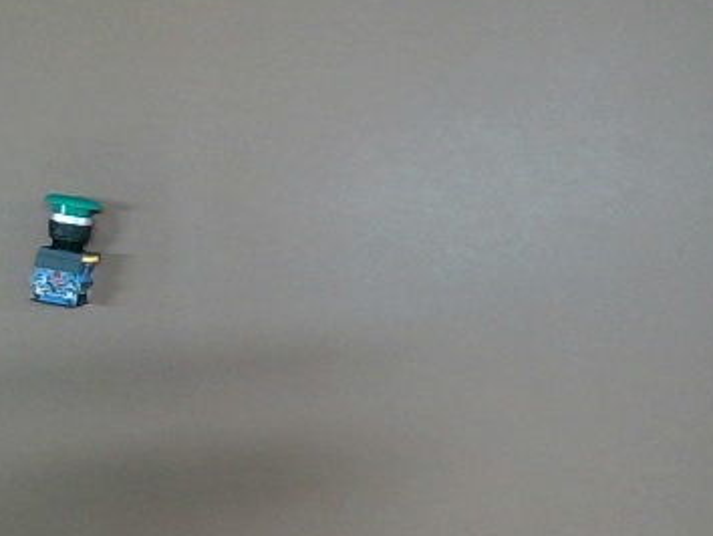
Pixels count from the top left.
Q: From where this photo was taken, how far away is point x=657, y=131, in centimetres?
A: 58.6 cm.
Q: From where this photo was taken, how far away is point x=709, y=482, in centimetres?
A: 58.8 cm.
Q: From where this photo was taken, how far away is point x=131, y=454, in centimetres?
A: 59.3 cm.
Q: From where this photo was taken, how far away is point x=478, y=458, in centimetres?
A: 59.0 cm.
Q: From where this photo was taken, how far away is point x=154, y=482, in centimetres?
A: 59.3 cm.
